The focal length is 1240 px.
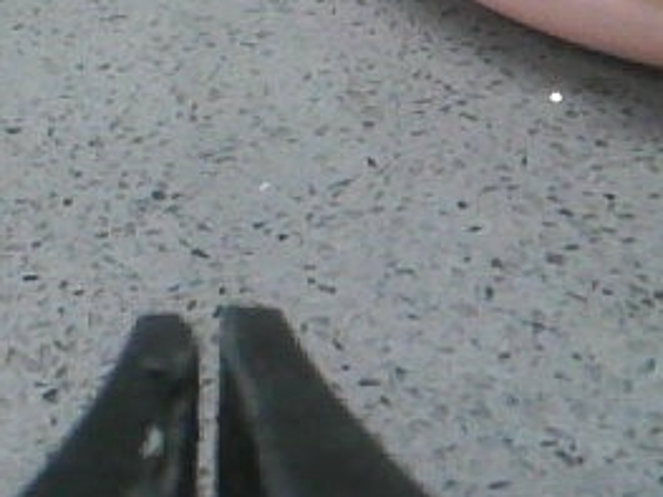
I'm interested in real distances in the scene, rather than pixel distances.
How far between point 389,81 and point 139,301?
0.250 ft

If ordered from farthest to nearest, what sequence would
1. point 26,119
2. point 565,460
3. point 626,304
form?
point 26,119, point 626,304, point 565,460

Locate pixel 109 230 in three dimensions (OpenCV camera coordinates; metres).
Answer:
(-0.037, -0.003, 0.205)

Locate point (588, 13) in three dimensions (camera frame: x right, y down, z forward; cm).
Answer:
(4.6, -4.2, 22.4)

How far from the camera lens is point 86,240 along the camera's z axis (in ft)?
0.66

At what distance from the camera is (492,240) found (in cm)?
20.8

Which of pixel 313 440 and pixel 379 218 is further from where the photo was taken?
pixel 379 218

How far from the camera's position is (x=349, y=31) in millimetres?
256

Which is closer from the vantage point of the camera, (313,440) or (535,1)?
(313,440)

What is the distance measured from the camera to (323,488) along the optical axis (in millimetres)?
82

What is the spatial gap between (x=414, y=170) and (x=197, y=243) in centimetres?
4.3

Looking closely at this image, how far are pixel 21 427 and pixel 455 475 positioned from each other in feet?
0.19

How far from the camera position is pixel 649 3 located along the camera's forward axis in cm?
21.3

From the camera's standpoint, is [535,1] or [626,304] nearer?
[626,304]

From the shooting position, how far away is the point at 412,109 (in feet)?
0.77

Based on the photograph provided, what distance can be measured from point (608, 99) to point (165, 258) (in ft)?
0.31

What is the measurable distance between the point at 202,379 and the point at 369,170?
0.211ft

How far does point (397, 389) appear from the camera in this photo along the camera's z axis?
0.599ft

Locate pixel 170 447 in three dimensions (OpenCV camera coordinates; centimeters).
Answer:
(-1.1, 1.4, 8.7)

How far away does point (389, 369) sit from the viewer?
0.18 meters

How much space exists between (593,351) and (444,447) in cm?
3.0

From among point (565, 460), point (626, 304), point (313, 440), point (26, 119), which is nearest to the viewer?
point (313, 440)

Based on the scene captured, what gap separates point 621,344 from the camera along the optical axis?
0.632 ft
